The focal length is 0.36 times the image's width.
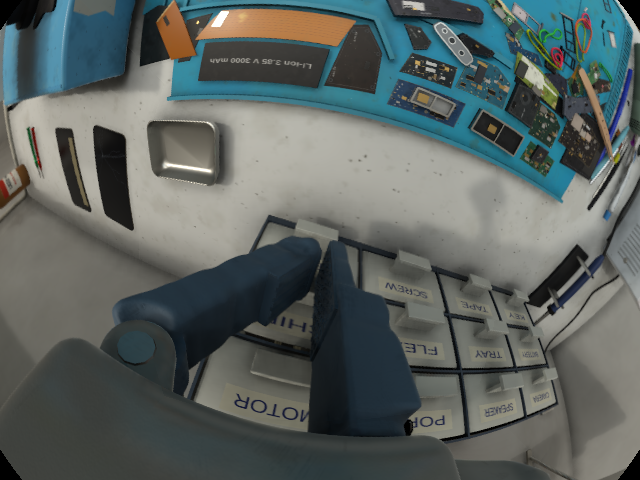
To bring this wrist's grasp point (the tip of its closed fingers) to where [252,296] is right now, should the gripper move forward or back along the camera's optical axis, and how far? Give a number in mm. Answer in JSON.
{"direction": "back", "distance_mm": 61}

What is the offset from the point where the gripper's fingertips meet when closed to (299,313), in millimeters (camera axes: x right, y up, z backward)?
(-15, -37, -8)

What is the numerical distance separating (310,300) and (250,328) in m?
0.045

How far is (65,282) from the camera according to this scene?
0.211 metres

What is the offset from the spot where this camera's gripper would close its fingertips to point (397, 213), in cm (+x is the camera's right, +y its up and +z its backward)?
(7.0, 3.8, -5.7)

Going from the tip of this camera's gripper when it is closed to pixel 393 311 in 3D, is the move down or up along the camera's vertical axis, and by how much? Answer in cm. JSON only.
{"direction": "down", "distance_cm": 4.5}

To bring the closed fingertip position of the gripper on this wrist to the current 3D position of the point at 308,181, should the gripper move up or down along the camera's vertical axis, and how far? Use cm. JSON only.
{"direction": "up", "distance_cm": 6.3}

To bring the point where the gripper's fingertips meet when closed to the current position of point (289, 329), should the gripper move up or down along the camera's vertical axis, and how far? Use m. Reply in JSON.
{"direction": "down", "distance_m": 0.044}

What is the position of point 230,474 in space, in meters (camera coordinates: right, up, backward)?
(-0.011, -0.030, -0.017)

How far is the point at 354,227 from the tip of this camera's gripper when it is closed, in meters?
0.084

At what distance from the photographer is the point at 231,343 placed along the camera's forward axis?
122mm

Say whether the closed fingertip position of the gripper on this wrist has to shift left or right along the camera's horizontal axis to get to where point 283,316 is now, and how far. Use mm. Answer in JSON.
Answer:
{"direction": "left", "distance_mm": 25}

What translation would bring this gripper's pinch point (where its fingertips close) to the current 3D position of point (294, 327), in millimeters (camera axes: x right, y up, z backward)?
(-17, -44, 2)

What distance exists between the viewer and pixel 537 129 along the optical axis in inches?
4.68

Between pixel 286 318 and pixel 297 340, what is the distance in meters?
0.017

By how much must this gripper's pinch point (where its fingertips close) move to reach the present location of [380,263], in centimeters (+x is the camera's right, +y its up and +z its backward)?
(5.7, -0.9, -7.0)

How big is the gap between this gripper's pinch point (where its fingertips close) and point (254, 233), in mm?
119

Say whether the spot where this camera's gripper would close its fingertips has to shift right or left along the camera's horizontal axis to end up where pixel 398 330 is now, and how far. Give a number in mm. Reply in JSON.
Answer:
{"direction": "right", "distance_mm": 60}

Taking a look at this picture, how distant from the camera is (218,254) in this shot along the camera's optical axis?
0.267 meters

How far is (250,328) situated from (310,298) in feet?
0.147
